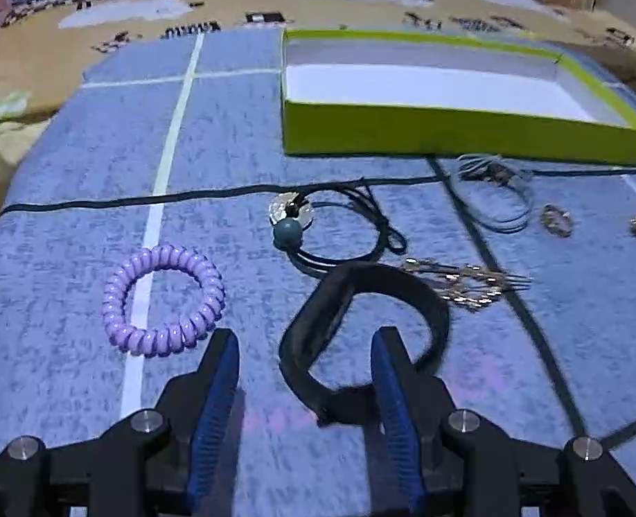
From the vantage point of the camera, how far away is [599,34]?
845mm

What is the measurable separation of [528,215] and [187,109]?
0.778ft

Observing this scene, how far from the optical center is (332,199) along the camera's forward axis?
217 mm

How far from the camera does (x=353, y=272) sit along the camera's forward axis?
16.9 centimetres

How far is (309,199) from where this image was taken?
0.216 meters

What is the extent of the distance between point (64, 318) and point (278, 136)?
167 millimetres

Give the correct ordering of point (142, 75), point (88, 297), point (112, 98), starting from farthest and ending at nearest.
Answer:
point (142, 75), point (112, 98), point (88, 297)

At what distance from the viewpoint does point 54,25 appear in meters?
0.717

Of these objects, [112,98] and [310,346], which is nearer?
[310,346]

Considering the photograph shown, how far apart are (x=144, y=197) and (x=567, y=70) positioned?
1.287 feet

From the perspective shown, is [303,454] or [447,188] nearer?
[303,454]

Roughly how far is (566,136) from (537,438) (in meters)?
0.202

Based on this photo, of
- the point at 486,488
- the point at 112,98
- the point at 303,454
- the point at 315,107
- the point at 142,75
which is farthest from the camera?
the point at 142,75

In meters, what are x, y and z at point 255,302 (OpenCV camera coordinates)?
(-0.025, 0.018, 0.171)

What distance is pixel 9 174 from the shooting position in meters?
0.433

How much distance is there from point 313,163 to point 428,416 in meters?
0.180

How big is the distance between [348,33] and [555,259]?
10.11 inches

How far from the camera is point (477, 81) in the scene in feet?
1.112

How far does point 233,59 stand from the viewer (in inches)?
13.90

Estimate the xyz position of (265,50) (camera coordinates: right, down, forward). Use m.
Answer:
(-0.049, -0.198, 0.371)

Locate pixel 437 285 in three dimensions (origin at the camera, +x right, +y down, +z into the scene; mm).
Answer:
(51, 12, 178)

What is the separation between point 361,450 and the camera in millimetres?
129
